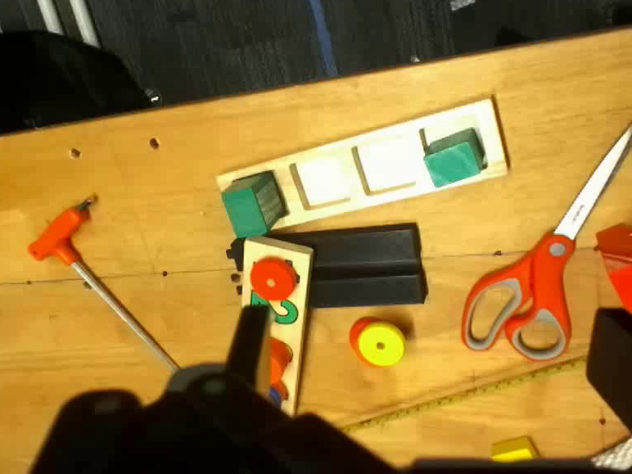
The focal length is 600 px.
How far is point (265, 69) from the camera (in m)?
1.366
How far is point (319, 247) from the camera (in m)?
0.474
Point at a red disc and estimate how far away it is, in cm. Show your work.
Location: (272, 276)
Edge pixels: (250, 279), (295, 279)
Apparent size = 295 - 250 = 45 px
Actual size ~ 3.7 cm
Depth = focal length * actual size / apparent size = 600 * 3.7 / 45 = 49.3 cm
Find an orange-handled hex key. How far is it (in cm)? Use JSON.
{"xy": [53, 243], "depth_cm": 54.3}
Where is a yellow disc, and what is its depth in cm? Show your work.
Location: (381, 337)
Edge pixels: (357, 344), (404, 344)
Apparent size = 404 - 357 = 47 px
Actual size ~ 3.7 cm
Depth = focal length * actual size / apparent size = 600 * 3.7 / 47 = 47.2 cm
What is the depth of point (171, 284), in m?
0.548
